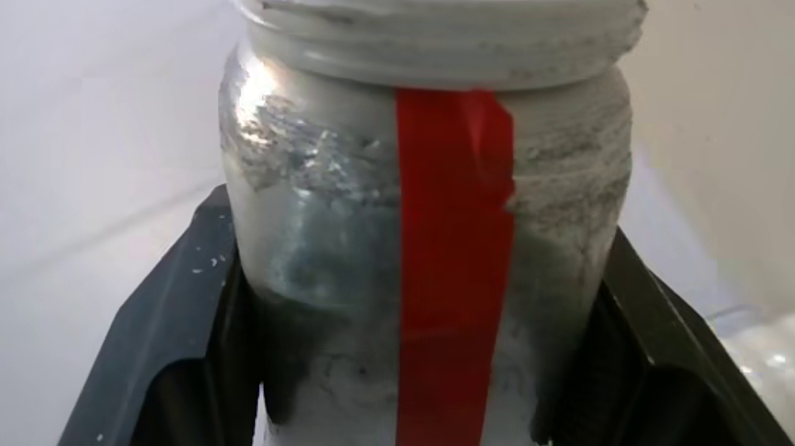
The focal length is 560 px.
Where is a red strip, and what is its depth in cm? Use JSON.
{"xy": [449, 408], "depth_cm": 6.3}
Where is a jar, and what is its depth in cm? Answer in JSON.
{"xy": [364, 12], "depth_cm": 5.2}
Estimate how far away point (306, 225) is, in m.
0.056
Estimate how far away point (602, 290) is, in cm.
6.5
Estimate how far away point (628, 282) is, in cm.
6.5
